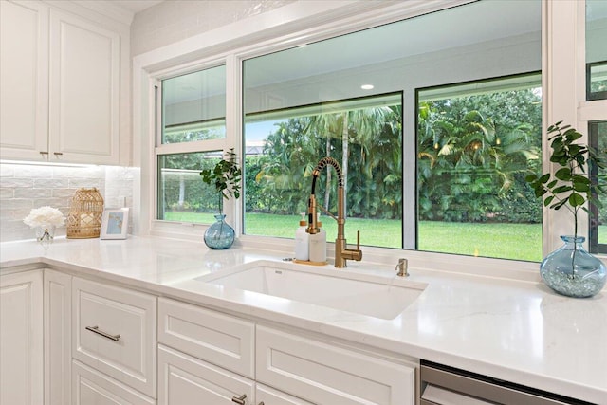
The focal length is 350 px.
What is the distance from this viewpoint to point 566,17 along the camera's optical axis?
119 cm

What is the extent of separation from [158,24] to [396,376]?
252cm

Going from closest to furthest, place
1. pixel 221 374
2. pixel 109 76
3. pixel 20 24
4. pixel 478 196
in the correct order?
pixel 221 374 → pixel 478 196 → pixel 20 24 → pixel 109 76

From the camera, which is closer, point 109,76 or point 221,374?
point 221,374

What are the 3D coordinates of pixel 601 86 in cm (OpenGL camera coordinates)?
(99, 38, -116)

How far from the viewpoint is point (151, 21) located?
2.40 meters

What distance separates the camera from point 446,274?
1371mm

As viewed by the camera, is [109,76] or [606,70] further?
[109,76]

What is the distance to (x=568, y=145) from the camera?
1.08 meters

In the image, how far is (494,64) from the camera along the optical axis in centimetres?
143

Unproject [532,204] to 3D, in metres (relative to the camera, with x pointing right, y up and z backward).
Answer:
(0.86, -0.01, -1.31)

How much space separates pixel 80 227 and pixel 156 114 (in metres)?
0.93

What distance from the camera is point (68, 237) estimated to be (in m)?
2.36

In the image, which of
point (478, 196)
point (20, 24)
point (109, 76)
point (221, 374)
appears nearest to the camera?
point (221, 374)

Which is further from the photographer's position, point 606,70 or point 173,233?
point 173,233

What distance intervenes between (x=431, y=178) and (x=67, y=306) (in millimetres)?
1743

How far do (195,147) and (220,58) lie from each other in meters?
0.57

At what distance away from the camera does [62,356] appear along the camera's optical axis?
164 centimetres

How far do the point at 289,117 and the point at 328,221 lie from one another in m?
0.62

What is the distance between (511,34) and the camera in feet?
4.50

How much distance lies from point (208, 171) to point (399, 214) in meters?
1.02

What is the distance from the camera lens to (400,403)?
2.53 feet

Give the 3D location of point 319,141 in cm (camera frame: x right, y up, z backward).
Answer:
(8, 32, -186)
